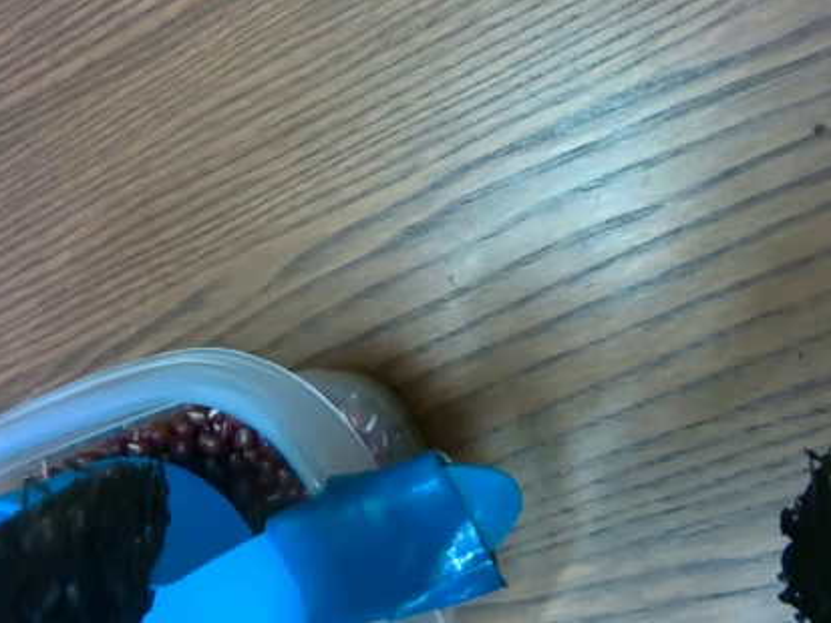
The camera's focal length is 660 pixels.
[request] What's the horizontal offset of the small blue plastic scoop from the tool tip in this view? Reply in plain English.
[reply] 0.8 inches to the left, more or less.
[request] Please report the up or down distance, in the wrist camera image, between the gripper's pointing line and the small blue plastic scoop. Reply in plain English.
[reply] 0.9 inches down.
[request] How far should the end effector advance along its axis to be level with the small blue plastic scoop? Reply in plain English.
[reply] It's 0.4 inches.
